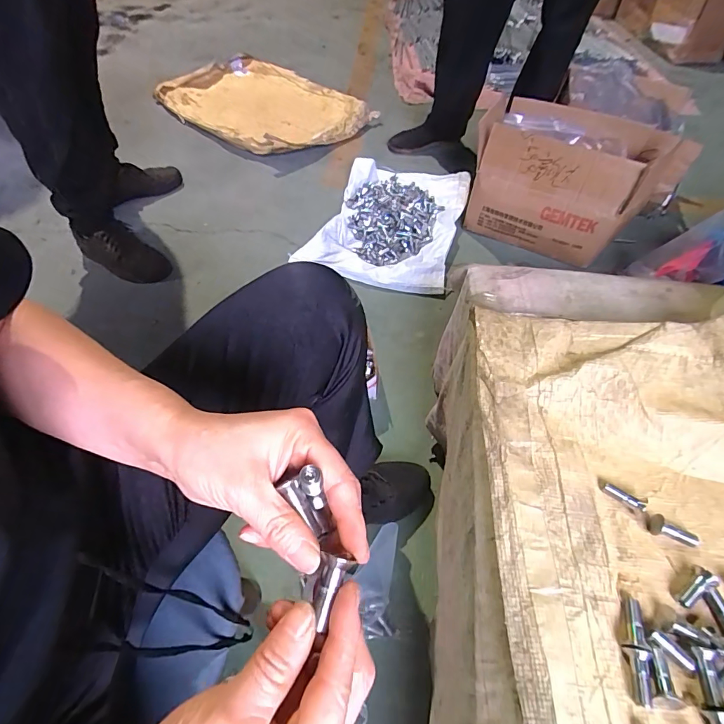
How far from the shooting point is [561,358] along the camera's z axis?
18.15 inches

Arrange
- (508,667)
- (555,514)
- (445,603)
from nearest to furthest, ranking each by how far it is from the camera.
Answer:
(508,667)
(555,514)
(445,603)

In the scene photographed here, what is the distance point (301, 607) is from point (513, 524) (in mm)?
232

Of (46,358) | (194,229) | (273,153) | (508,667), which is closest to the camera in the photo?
(46,358)

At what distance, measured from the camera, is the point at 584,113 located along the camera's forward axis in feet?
3.39

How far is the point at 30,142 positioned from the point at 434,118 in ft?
3.92

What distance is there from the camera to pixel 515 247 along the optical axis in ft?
3.67

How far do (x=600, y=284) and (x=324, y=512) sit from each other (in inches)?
20.54

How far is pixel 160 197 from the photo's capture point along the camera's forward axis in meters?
1.22

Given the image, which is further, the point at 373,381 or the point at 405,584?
the point at 373,381

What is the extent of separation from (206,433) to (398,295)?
0.82 m

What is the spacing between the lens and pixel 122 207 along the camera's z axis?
1.16 meters

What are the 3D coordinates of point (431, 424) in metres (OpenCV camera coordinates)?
(0.118, 0.107, 0.705)

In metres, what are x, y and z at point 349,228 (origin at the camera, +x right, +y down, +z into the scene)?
(-0.036, -0.370, 1.145)

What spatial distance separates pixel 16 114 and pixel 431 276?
0.87 metres

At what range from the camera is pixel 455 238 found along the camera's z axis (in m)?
1.11

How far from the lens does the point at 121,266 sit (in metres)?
1.00

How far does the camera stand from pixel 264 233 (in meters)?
1.15

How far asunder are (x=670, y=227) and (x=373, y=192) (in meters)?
0.90

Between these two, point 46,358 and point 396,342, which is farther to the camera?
point 396,342

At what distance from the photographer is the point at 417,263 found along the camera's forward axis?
40.11 inches

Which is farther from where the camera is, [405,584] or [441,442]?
[441,442]

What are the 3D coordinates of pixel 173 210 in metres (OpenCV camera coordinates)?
(-0.543, -0.438, 1.194)
